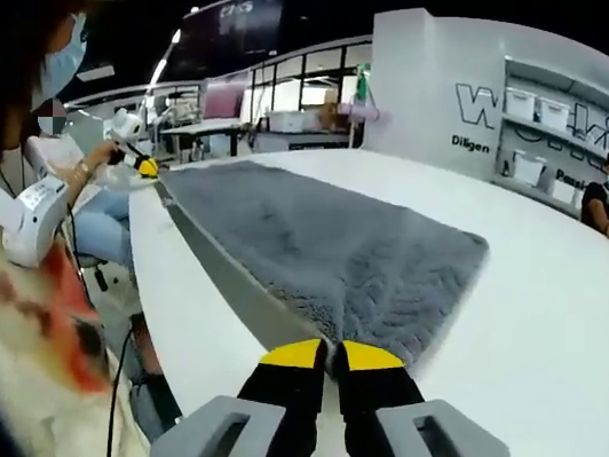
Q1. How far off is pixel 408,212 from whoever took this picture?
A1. 35.8 centimetres

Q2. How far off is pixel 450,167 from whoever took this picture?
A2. 234.9 centimetres

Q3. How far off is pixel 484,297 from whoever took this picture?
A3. 19.4 centimetres

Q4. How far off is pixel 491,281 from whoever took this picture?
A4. 21.8 centimetres

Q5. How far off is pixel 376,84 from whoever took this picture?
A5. 257.0 centimetres

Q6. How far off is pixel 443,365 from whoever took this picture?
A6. 13.0 centimetres

